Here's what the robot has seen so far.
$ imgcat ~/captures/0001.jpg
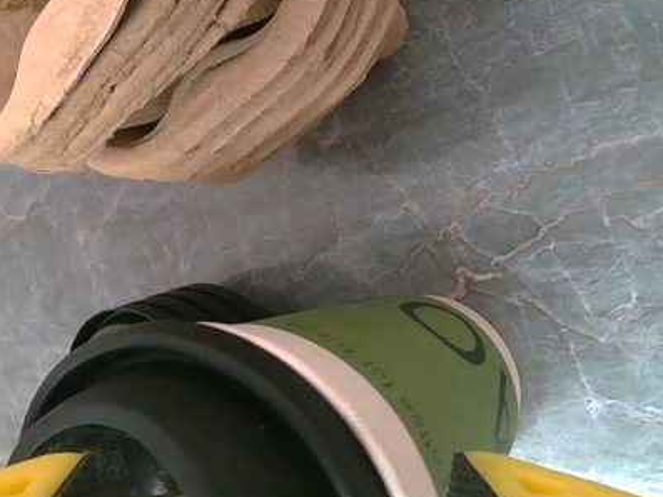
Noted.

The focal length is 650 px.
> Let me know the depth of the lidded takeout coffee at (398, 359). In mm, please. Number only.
163
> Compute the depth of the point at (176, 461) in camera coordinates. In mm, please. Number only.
120
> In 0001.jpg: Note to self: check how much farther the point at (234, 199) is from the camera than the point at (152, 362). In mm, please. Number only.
115
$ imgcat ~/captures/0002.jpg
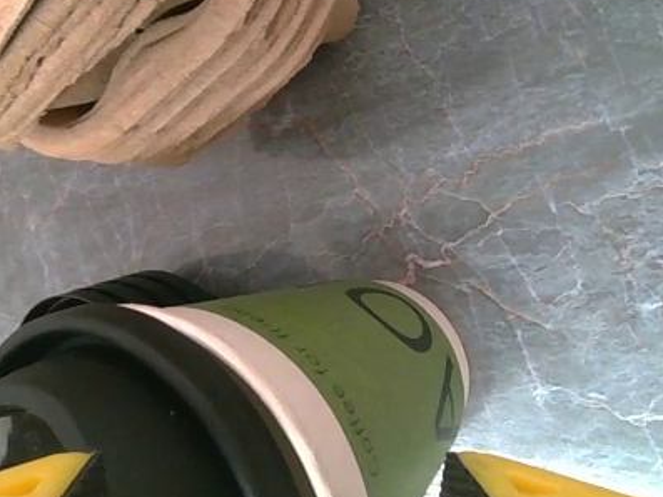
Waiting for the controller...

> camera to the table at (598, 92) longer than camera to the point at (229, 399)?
Yes.
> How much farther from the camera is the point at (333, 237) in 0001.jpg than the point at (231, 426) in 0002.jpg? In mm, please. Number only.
125
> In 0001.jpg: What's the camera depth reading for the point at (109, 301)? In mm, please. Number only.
308
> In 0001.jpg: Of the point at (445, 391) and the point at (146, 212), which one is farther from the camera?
point at (146, 212)
